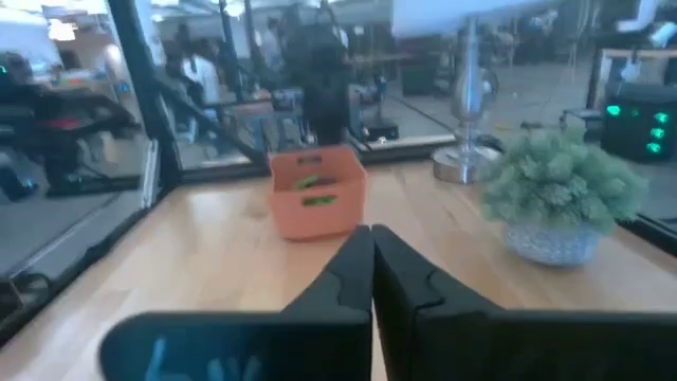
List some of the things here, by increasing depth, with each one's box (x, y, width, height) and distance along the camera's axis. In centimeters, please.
- green potted plant: [481, 128, 166, 138]; 32.4 cm
- orange plastic bin: [270, 146, 96, 94]; 46.5 cm
- green vegetable: [293, 175, 26, 15]; 61.7 cm
- black box green lights: [601, 98, 76, 64]; 306.1 cm

